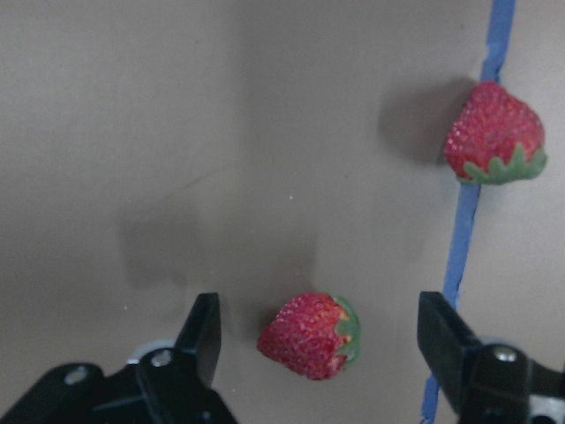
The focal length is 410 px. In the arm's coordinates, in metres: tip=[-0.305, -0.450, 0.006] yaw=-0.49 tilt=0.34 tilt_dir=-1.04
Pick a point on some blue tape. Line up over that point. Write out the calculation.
Blue tape: at (500, 35)
Spot straight below the gripper: (319, 310)
Offset right in the image ≈ 0.071 m
Offset up in the image ≈ 0.097 m
Image right, in the arm's axes = (cos(yaw), sin(yaw)) = (cos(-0.49), sin(-0.49)) = (0.882, -0.471)
Image up, in the arm's axes = (-sin(yaw), cos(yaw)) = (0.471, 0.882)
Move = offset right · image right + offset up · image up = 0.071 · (0.882, -0.471) + 0.097 · (0.471, 0.882) = (0.108, 0.052) m
New position = tip + move = (-0.305, -0.450) + (0.108, 0.052) = (-0.197, -0.398) m
Distance to move = √(0.108² + 0.052²) = 0.120 m
Lined up to begin with (within 0.02 m)? 0.120 ≥ 0.02, so no
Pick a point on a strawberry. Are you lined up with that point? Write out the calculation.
Strawberry: at (495, 139)
Spot straight below the gripper: (319, 310)
Offset right in the image ≈ 0.055 m
Offset up in the image ≈ 0.065 m
Image right, in the arm's axes = (cos(yaw), sin(yaw)) = (cos(-0.49), sin(-0.49)) = (0.882, -0.471)
Image up, in the arm's axes = (-sin(yaw), cos(yaw)) = (0.471, 0.882)
Move = offset right · image right + offset up · image up = 0.055 · (0.882, -0.471) + 0.065 · (0.471, 0.882) = (0.079, 0.031) m
New position = tip + move = (-0.305, -0.450) + (0.079, 0.031) = (-0.226, -0.419) m
Distance to move = √(0.079² + 0.031²) = 0.085 m
Lined up (within 0.02 m)? 0.085 ≥ 0.02, so no
